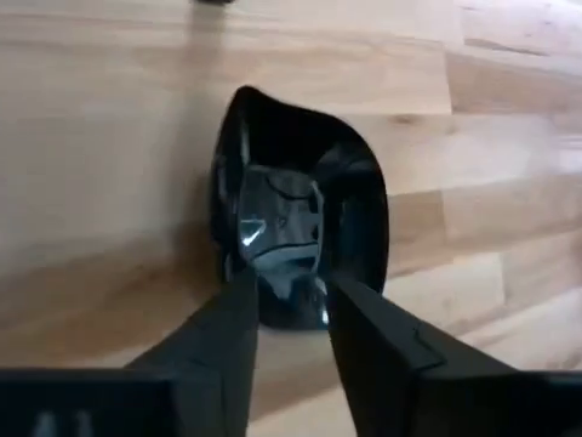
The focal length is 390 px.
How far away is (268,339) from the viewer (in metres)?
0.17

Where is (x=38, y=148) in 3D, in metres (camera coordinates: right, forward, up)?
(-0.087, 0.128, 0.024)

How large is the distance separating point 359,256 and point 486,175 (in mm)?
151

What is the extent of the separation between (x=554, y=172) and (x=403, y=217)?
16.5cm

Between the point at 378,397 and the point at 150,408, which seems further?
the point at 378,397

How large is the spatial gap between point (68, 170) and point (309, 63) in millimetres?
119

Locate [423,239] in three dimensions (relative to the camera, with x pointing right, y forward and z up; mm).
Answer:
(75, 229, -12)

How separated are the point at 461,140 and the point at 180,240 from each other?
0.611 ft

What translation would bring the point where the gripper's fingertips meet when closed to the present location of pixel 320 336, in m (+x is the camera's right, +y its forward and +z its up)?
(0.012, 0.079, -0.036)

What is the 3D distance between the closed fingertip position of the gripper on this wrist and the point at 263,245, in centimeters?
3.6

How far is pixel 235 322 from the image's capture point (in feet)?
0.24

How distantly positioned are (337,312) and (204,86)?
0.11 metres

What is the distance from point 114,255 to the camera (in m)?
0.14

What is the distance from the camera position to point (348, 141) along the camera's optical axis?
6.22 inches

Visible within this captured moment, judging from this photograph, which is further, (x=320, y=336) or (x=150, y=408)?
(x=320, y=336)

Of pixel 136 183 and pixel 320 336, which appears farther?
pixel 320 336

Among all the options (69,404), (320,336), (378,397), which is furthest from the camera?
(320,336)

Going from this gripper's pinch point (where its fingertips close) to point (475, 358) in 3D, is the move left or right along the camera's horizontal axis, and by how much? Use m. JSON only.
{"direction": "right", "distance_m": 0.027}

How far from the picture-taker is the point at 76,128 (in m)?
0.13

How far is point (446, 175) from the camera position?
0.24 metres

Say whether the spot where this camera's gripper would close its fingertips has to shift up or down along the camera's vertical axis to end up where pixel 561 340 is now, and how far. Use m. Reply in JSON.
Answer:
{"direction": "down", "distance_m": 0.072}

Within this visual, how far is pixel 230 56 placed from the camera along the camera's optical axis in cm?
16.8

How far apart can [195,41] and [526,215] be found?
0.25m

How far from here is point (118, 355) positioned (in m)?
0.14

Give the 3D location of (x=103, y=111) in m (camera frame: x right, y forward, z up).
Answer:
(-0.069, 0.140, 0.040)

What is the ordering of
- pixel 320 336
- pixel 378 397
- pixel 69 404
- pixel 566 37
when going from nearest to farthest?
1. pixel 69 404
2. pixel 378 397
3. pixel 320 336
4. pixel 566 37

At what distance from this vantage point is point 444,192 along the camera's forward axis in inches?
9.43
